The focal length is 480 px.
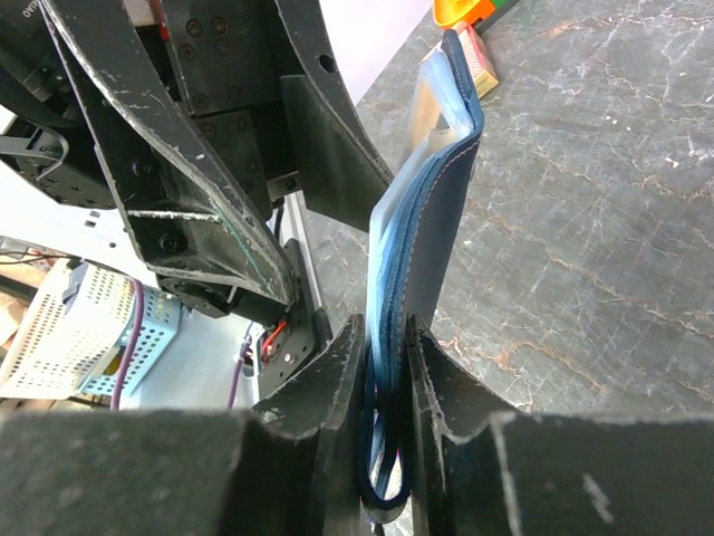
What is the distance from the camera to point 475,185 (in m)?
0.392

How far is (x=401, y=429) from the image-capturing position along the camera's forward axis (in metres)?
0.104

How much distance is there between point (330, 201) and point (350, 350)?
0.110 metres

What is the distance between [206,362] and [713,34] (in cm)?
65.3

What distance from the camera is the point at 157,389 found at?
806 millimetres

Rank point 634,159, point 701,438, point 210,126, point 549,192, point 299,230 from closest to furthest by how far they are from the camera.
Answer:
point 701,438
point 210,126
point 634,159
point 549,192
point 299,230

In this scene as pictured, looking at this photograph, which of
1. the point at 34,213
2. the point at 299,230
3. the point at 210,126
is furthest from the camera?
the point at 299,230

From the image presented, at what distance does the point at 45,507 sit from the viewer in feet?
0.104

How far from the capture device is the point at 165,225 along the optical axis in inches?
7.37

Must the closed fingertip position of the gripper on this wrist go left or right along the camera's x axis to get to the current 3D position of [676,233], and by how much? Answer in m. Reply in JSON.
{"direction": "right", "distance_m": 0.162}

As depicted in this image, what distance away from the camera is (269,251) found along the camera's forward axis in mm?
145

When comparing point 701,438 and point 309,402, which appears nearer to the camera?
point 701,438

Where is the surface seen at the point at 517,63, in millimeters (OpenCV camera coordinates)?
(143, -182, 419)

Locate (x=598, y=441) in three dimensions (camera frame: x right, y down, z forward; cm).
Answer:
(1.7, 1.2, 3.2)

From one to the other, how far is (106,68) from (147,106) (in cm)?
1.6

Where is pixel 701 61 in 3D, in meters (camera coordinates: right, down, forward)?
(0.208, -0.124, 0.275)

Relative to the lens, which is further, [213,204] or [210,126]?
[210,126]

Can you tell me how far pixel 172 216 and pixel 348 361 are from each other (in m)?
0.107

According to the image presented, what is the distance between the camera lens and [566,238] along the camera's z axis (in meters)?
0.300

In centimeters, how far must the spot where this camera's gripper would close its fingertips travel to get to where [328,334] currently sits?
33.1

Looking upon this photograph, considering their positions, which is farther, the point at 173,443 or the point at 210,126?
the point at 210,126

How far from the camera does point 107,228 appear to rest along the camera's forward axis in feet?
1.476

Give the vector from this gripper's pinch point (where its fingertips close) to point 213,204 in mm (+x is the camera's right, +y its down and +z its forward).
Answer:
(-54, -37, 7)

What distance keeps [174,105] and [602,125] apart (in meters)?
0.278

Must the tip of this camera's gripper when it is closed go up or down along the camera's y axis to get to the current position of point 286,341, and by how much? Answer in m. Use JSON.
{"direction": "down", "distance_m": 0.060}

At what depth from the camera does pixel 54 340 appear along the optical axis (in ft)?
2.547

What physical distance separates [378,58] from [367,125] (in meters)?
0.124
